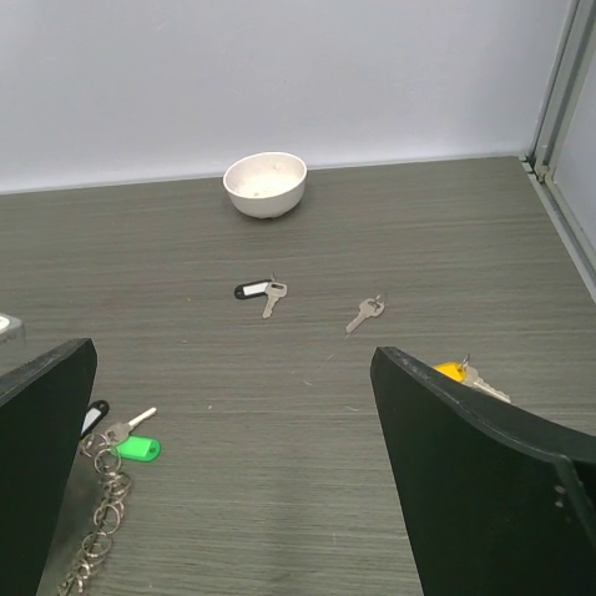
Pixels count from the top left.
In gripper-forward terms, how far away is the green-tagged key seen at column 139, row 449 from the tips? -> 9.3 cm.
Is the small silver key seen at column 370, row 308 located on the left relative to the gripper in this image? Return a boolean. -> False
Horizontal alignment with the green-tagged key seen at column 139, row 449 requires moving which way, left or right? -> Left, judging by the image.
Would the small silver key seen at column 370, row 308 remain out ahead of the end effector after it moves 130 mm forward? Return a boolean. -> True
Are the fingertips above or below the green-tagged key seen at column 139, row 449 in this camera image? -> In the camera image, the fingertips are above the green-tagged key seen at column 139, row 449.
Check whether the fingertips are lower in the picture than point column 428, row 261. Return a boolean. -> True.
